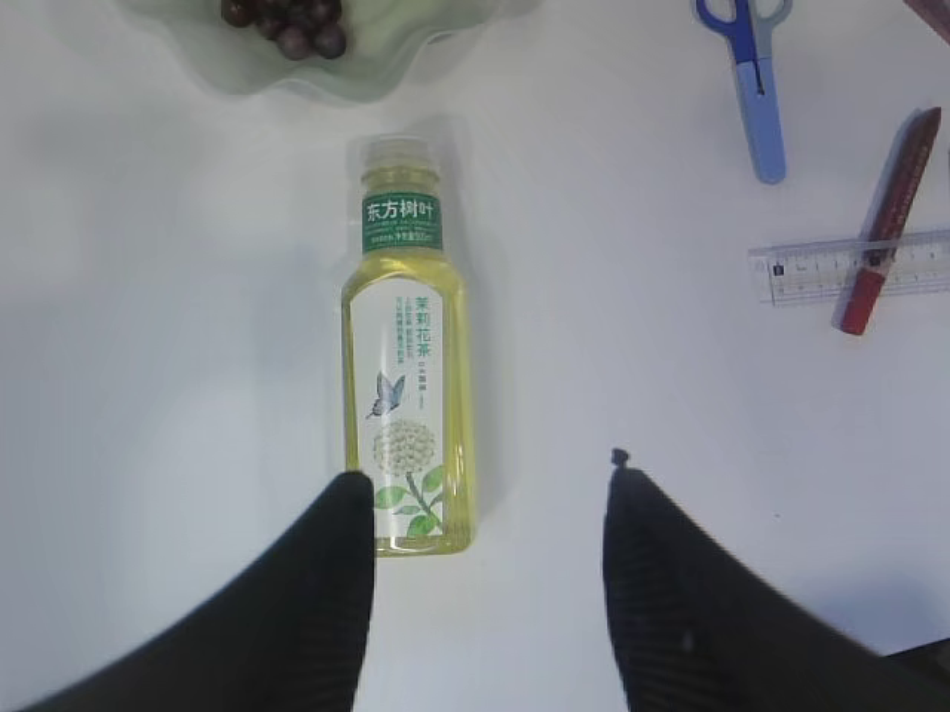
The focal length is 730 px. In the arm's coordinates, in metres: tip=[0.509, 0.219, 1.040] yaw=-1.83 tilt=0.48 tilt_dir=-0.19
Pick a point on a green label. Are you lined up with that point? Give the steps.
Green label: pixel (397, 218)
Going straight down, the gripper lands at: (498, 445)
Offset right in the picture: about -0.050 m
Offset up in the picture: about 0.112 m
Picture right, in the arm's axes = (cos(yaw), sin(yaw)) = (cos(-1.83), sin(-1.83)) = (-0.256, -0.967)
Picture up, in the arm's axes = (-sin(yaw), cos(yaw)) = (0.967, -0.256)
Move = offset right * picture right + offset up * picture up = -0.050 * (-0.256, -0.967) + 0.112 * (0.967, -0.256) = (0.121, 0.020) m
Goal = tip + move = (0.509, 0.219) + (0.121, 0.020) = (0.630, 0.239) m
Distance to move = sqrt(0.121^2 + 0.020^2) = 0.123 m
Lined up (within 0.02 m)? 0.123 >= 0.02, so no
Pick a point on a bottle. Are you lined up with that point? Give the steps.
Bottle: pixel (407, 396)
Going straight down, the gripper lands at: (498, 445)
Offset right in the picture: about -0.043 m
Offset up in the picture: about 0.025 m
Picture right, in the arm's axes = (cos(yaw), sin(yaw)) = (cos(-1.83), sin(-1.83)) = (-0.256, -0.967)
Picture up, in the arm's axes = (-sin(yaw), cos(yaw)) = (0.967, -0.256)
Move = offset right * picture right + offset up * picture up = -0.043 * (-0.256, -0.967) + 0.025 * (0.967, -0.256) = (0.035, 0.035) m
Goal = tip + move = (0.509, 0.219) + (0.035, 0.035) = (0.544, 0.254) m
Distance to move = sqrt(0.035^2 + 0.035^2) = 0.049 m
Lined up (within 0.02 m)? 0.049 >= 0.02, so no
